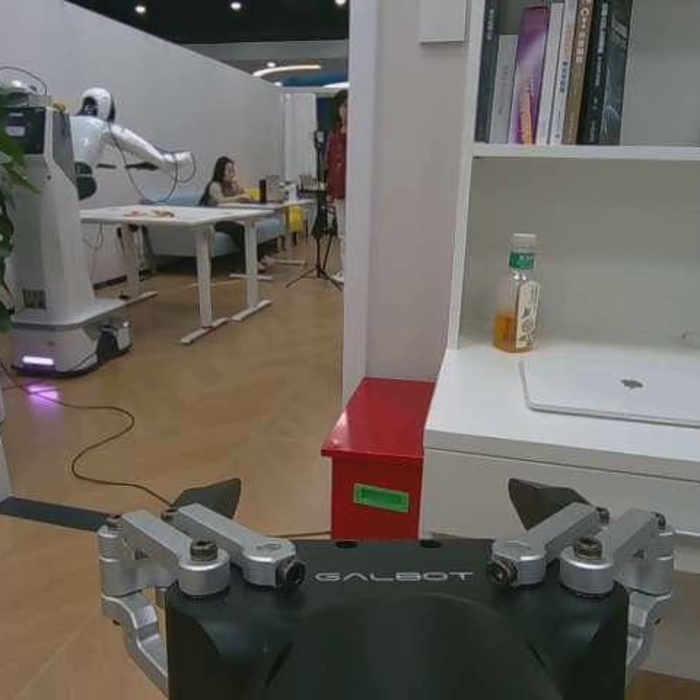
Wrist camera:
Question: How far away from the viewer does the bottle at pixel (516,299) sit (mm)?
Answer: Around 968 mm.

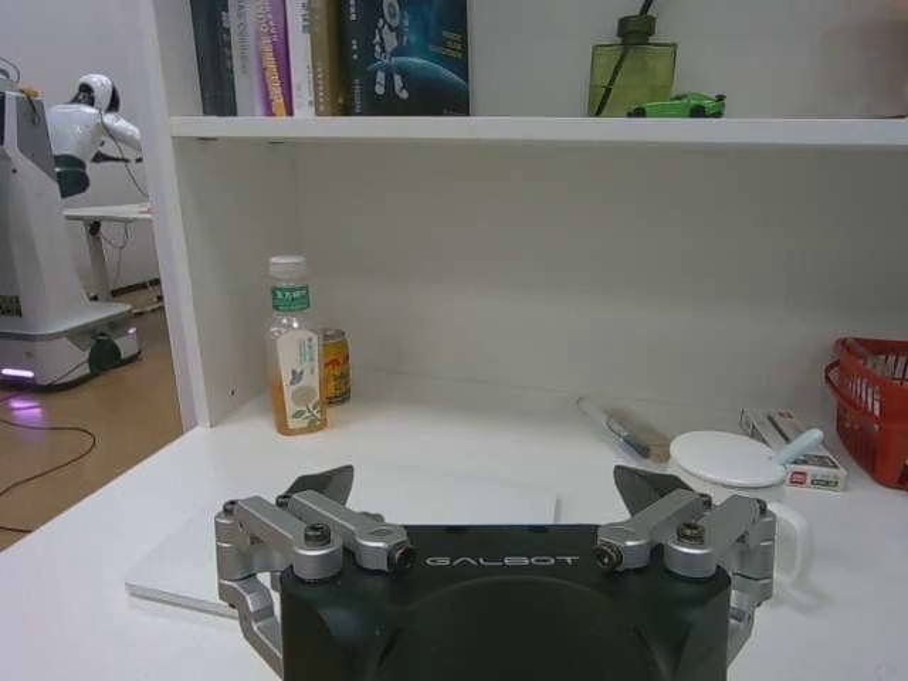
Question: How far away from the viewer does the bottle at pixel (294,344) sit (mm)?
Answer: Around 611 mm.

